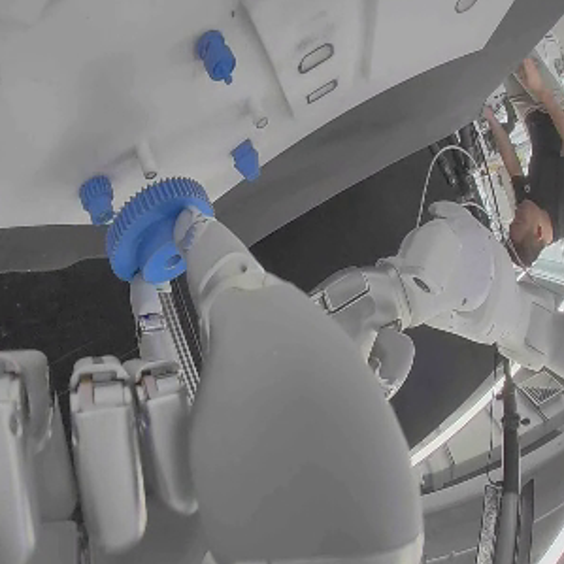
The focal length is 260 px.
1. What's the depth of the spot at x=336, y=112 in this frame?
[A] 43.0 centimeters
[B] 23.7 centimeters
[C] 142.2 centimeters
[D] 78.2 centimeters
[B]
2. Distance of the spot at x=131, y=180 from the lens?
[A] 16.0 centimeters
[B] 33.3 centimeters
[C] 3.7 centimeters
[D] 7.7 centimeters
[A]
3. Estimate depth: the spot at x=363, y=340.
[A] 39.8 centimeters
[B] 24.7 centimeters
[B]
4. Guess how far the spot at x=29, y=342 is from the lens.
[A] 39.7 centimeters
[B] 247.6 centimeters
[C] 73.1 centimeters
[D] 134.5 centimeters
[A]
